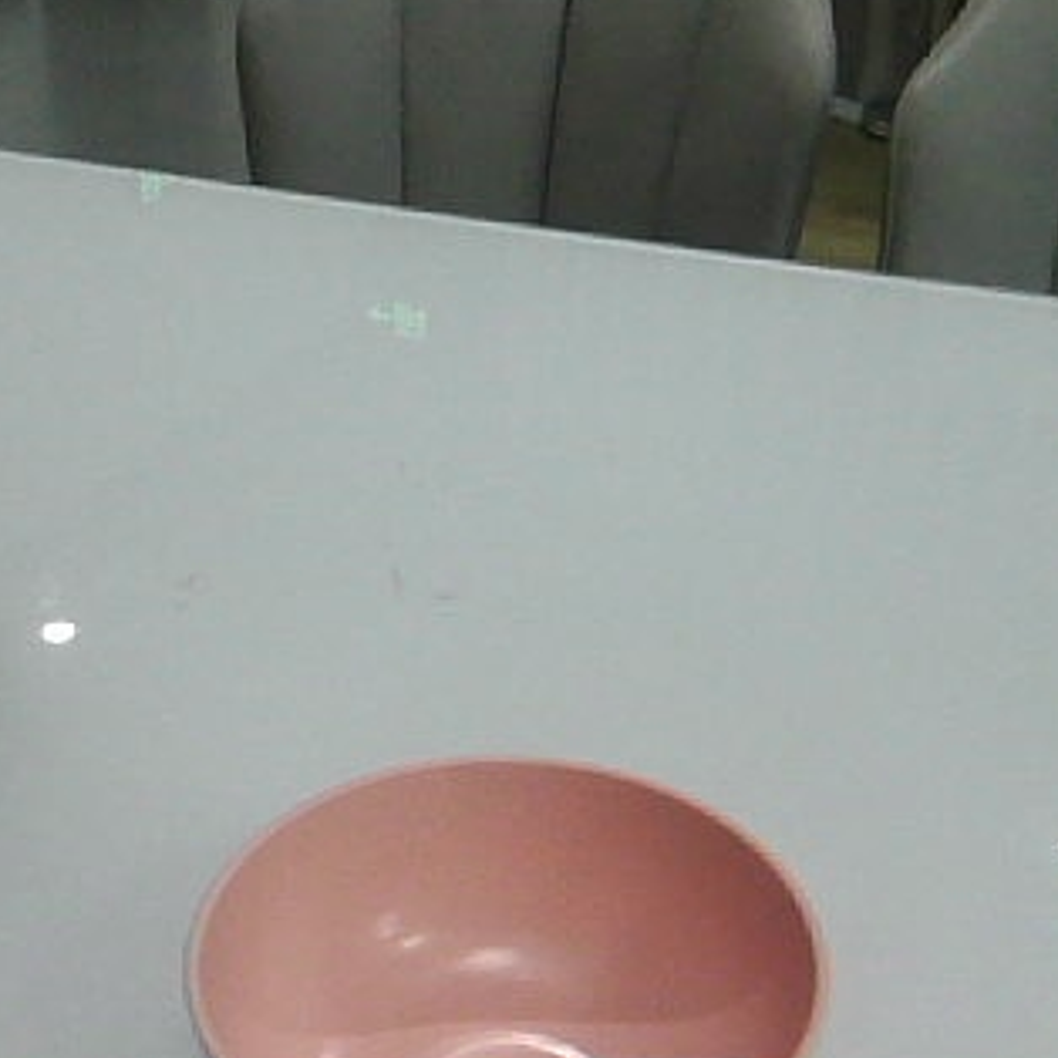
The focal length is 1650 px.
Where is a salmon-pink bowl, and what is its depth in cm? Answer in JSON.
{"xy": [517, 921], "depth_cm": 40.9}
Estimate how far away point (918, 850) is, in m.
0.468
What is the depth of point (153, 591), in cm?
58.2
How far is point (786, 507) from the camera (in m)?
0.637
